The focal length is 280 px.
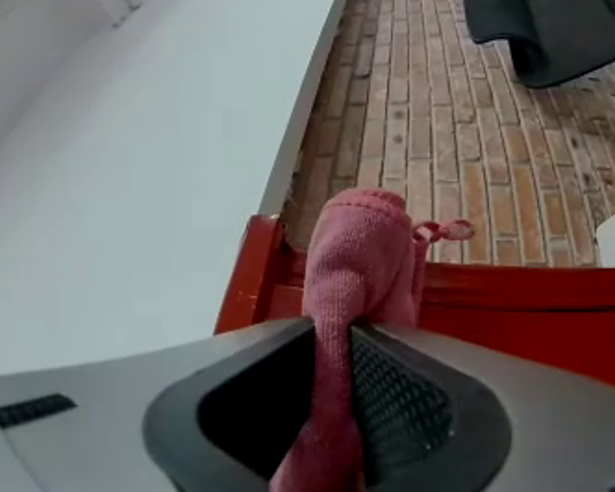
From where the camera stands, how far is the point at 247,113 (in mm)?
592

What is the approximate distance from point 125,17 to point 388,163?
1913mm

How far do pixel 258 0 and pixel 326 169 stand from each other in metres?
0.839

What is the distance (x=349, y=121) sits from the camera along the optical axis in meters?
0.689

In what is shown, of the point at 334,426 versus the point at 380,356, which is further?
the point at 334,426

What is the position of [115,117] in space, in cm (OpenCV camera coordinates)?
(-63.2, -38.4, 75.3)

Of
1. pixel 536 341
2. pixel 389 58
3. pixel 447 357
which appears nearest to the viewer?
pixel 447 357

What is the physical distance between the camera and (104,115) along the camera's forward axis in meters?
0.781

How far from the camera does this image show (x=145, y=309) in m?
0.485

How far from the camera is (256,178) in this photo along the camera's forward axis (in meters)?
0.518

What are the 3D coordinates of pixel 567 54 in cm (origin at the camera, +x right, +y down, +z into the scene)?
(61.7, -42.3, 39.3)

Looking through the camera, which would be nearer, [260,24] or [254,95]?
[254,95]

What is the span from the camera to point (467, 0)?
0.517 meters

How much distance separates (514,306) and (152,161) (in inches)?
28.67

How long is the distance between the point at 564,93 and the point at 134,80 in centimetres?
144.2

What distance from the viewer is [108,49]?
1.072 meters

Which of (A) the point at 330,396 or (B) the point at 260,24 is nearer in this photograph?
(A) the point at 330,396

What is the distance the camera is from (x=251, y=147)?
552 mm

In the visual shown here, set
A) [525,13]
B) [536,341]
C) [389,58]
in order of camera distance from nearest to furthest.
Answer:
1. [536,341]
2. [525,13]
3. [389,58]

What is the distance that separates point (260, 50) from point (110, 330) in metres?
0.792

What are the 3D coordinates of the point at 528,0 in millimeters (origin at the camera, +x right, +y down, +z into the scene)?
(605, -643, 433)

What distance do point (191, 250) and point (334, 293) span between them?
450 millimetres

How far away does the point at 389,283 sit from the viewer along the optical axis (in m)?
0.111
